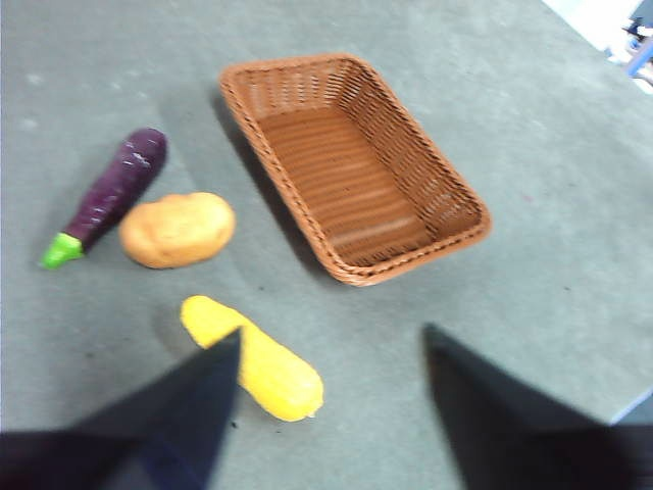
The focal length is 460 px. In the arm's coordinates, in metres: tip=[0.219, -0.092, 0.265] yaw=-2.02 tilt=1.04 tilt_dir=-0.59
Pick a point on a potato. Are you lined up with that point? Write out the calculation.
Potato: at (176, 230)
Going straight down, the gripper lands: below the image
Offset right in the image ≈ -0.088 m
Offset up in the image ≈ 0.185 m
Image right, in the arm's axes = (cos(yaw), sin(yaw)) = (cos(-2.02), sin(-2.02)) = (-0.434, -0.901)
Image up, in the arm's axes = (-sin(yaw), cos(yaw)) = (0.901, -0.434)
Move = offset right × image right + offset up × image up = -0.088 × (-0.434, -0.901) + 0.185 × (0.901, -0.434) = (0.205, -0.001) m
New position = tip + move = (0.219, -0.092) + (0.205, -0.001) = (0.424, -0.093) m
Length of the move = √(0.205² + (-0.001)²) = 0.205 m
Lined up (within 0.02 m)? 0.205 ≥ 0.02, so no
